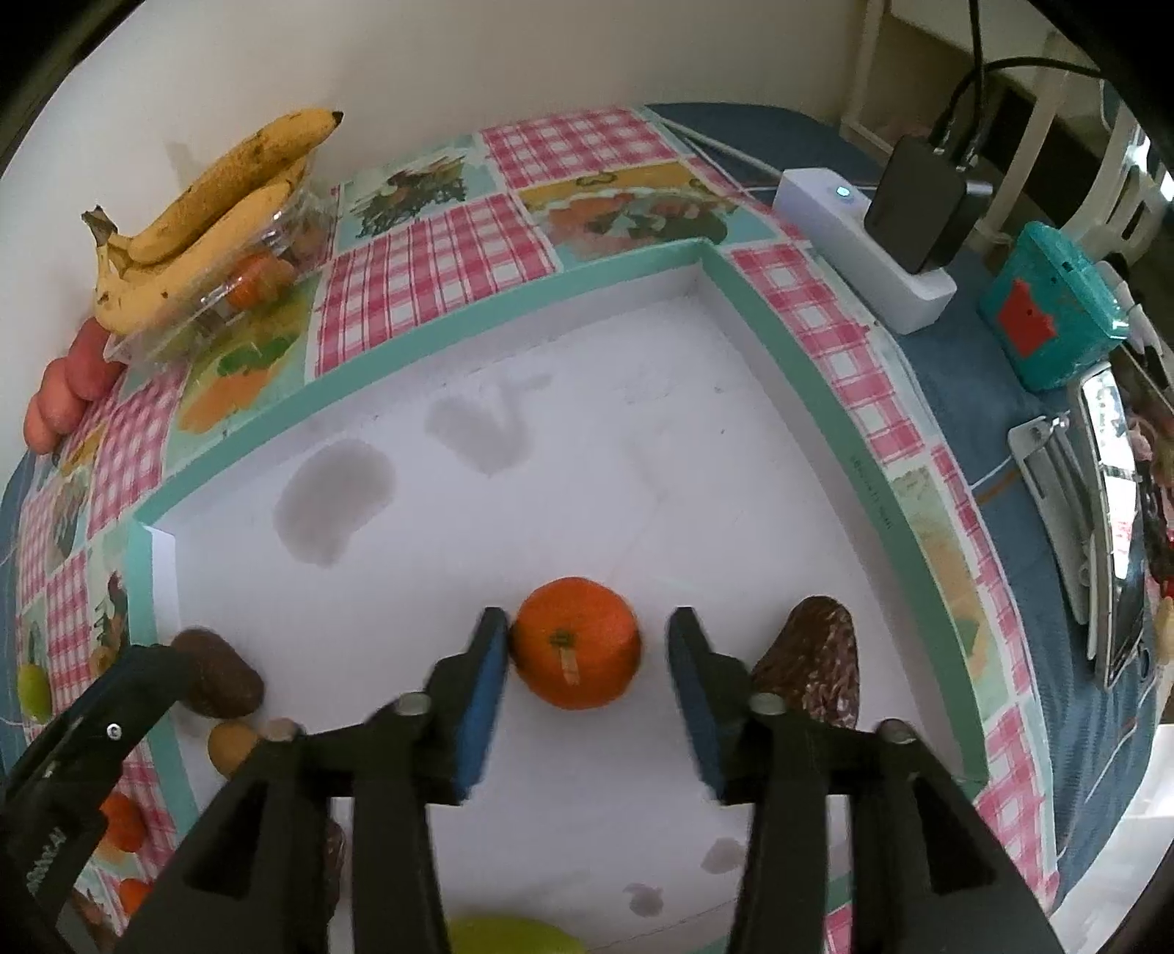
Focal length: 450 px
> What depth would a depth sensor at the camera report for the dark brown fruit at pixel (x=808, y=667)?
around 4 inches
> The orange at pixel (x=572, y=637) or the tray at pixel (x=625, y=435): which one is farther away from the camera?
the tray
